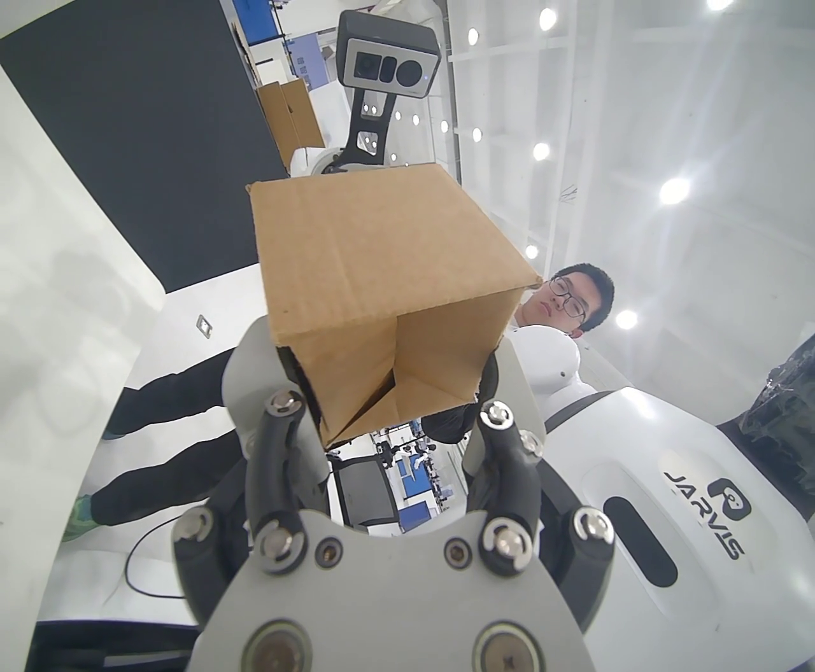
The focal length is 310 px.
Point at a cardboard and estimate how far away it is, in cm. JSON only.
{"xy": [395, 287], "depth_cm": 8.3}
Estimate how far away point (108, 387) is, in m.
0.339
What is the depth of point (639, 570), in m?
0.218
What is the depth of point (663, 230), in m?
3.078
